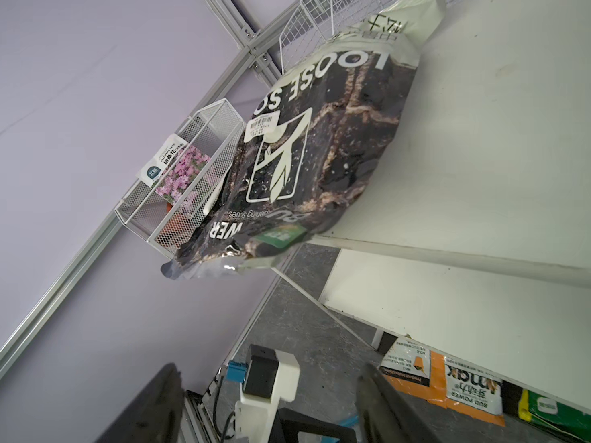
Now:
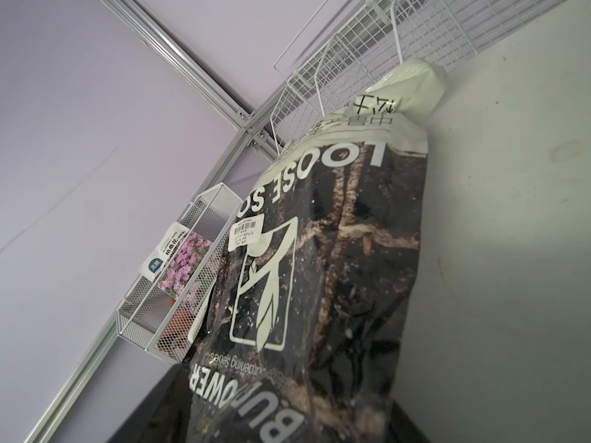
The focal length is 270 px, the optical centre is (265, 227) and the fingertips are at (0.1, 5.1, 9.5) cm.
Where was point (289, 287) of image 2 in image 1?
[300, 157]
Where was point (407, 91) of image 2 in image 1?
[412, 16]
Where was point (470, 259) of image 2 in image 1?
[428, 139]
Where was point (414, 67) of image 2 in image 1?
out of view
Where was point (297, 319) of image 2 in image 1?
[306, 173]
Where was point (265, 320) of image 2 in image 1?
[278, 183]
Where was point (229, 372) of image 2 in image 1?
[246, 219]
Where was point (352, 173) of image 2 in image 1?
[360, 72]
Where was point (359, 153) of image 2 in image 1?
[367, 58]
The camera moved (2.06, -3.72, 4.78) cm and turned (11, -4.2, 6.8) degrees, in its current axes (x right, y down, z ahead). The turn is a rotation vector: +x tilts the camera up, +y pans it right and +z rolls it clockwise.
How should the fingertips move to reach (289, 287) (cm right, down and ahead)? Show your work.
Match in image 1: (300, 157)
Lens distortion: small, but non-square pixels can throw off triangulation
Depth by eye ≈ 11.7 cm
Right of the camera ≈ 1.0 cm
Down from the camera ≈ 2.4 cm
From the fingertips = (right, down, depth) - fingertips = (1.0, 2.4, 11.7) - (0.1, 5.1, 9.5) = (0.9, -2.7, 2.2) cm
If I closed now, would that point be between the fingertips? no
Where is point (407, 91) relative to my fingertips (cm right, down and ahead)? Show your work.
Match in image 1: (412, 16)
Lens distortion: small, but non-square pixels can throw off triangulation
Depth by eye ≈ 14.6 cm
Right of the camera ≈ 7.7 cm
Down from the camera ≈ -6.9 cm
From the fingertips = (right, down, depth) - fingertips = (7.7, -6.9, 14.6) - (0.1, 5.1, 9.5) = (7.6, -12.0, 5.1) cm
If I closed now, would that point be between the fingertips? no
